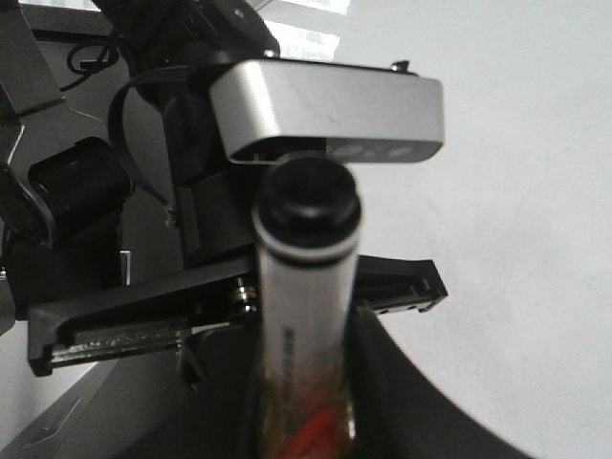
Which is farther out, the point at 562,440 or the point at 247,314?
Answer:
The point at 562,440.
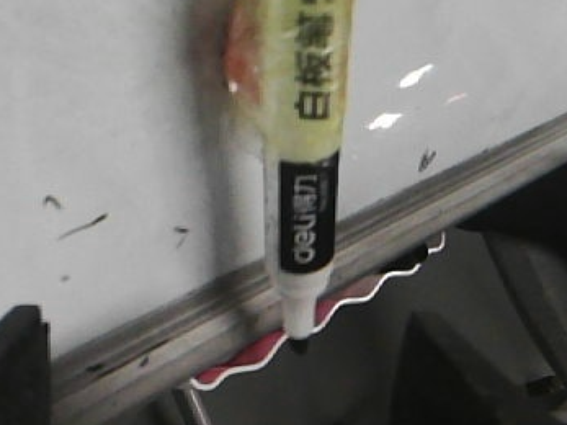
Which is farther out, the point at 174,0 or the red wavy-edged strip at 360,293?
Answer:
The red wavy-edged strip at 360,293.
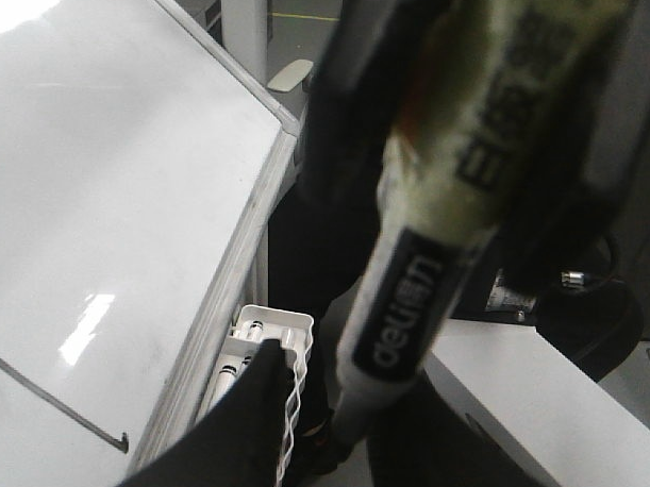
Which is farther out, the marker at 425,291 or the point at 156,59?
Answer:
The point at 156,59.
